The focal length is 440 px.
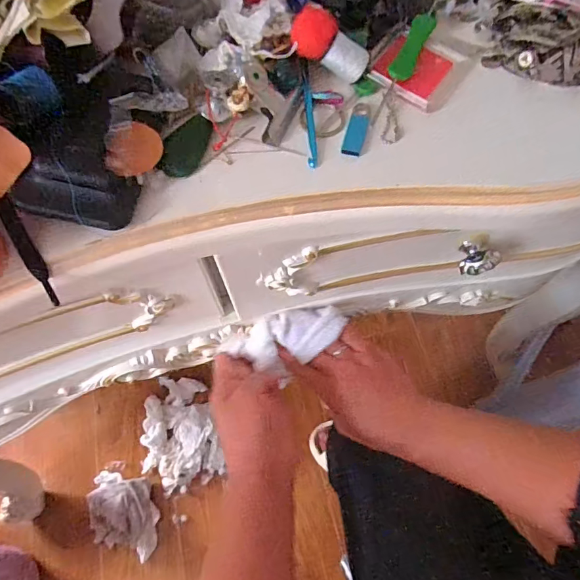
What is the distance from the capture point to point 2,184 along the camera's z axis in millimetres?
244

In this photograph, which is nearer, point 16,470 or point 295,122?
point 295,122

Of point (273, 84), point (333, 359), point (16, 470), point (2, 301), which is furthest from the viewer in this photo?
point (16, 470)

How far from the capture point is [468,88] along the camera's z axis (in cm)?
30.2

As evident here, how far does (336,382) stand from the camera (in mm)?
395

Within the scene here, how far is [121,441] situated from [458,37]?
37.07 inches

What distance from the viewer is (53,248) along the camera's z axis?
254 millimetres

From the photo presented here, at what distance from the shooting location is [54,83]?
0.252 m

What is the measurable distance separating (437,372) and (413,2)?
87.2 centimetres

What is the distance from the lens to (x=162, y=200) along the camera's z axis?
26.4 cm

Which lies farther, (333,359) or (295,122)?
(333,359)

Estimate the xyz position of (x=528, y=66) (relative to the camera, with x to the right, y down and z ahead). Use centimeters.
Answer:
(16.5, -15.4, 30.2)

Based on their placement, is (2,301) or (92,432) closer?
(2,301)

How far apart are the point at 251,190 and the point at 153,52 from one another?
0.376 ft

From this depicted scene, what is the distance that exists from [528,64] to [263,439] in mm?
322

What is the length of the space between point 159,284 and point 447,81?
250 millimetres

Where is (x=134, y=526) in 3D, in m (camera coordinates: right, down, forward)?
(-0.303, 0.459, 0.850)

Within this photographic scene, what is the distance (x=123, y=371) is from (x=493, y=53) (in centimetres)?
40.5

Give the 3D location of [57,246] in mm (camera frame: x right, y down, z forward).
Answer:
(-135, -25, 254)

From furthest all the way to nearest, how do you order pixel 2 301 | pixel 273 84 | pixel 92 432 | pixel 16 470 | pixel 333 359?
pixel 92 432
pixel 16 470
pixel 333 359
pixel 273 84
pixel 2 301

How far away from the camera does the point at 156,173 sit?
0.266 metres

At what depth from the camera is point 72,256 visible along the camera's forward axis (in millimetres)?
255

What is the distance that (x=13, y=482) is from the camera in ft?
2.597
